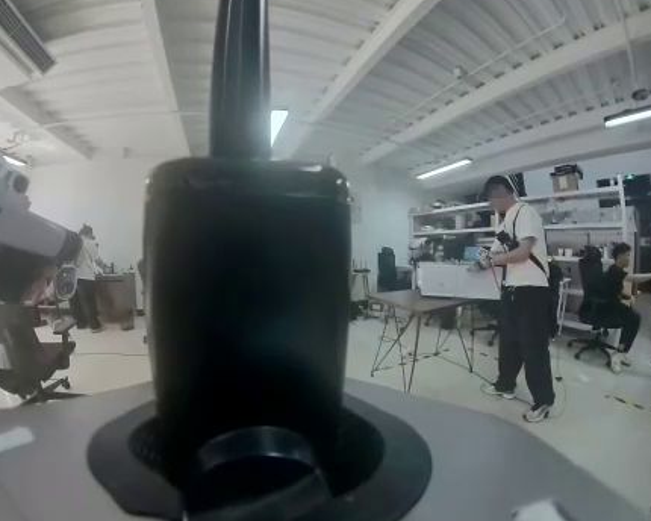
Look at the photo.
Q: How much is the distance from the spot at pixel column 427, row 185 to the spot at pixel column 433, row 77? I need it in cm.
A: About 314 cm
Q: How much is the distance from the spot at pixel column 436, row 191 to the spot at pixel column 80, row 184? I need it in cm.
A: About 722 cm
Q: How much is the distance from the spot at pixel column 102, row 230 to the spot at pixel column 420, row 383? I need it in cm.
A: About 467 cm
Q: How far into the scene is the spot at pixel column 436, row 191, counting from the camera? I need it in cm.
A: About 521 cm
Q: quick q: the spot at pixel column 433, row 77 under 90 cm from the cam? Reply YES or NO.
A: NO
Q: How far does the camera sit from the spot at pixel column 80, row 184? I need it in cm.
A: About 230 cm
